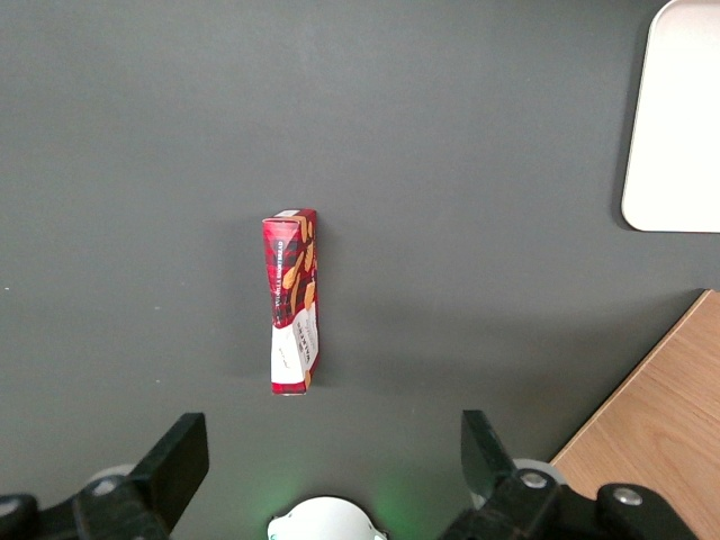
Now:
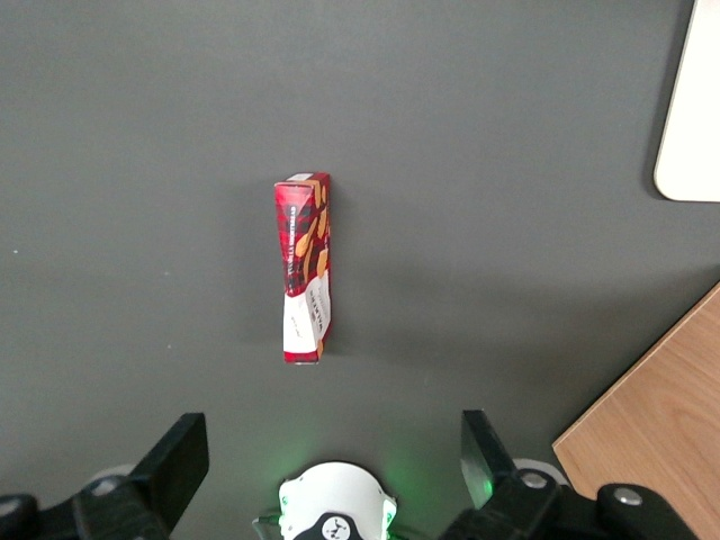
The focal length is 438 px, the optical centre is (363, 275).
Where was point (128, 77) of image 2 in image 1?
[124, 121]
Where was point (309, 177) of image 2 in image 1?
[296, 213]
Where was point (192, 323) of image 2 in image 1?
[181, 357]
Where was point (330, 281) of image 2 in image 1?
[317, 313]
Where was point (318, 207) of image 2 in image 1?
[305, 241]
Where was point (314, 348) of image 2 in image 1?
[301, 379]
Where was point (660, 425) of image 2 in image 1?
[643, 449]
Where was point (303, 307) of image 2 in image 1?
[290, 338]
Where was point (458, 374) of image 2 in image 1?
[445, 403]
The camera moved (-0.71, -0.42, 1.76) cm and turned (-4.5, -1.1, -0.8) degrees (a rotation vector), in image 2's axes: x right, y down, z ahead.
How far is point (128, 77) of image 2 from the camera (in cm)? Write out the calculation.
In image 1: (124, 121)
Lens distortion: small
With the camera's turn undone = (124, 121) rotated by (4.5, 1.1, 0.8) degrees = (130, 80)
Disparity in y = 80 - 77 = 3 px, too small to triangulate
Estimated depth ~ 52.2 cm
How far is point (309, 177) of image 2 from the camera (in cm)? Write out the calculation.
In image 1: (296, 213)
Lens distortion: small
With the camera's turn undone = (296, 213) rotated by (4.5, 1.1, 0.8) degrees = (305, 177)
Disparity in x = 305 - 309 = -4 px, too small to triangulate
Estimated depth ~ 50.8 cm
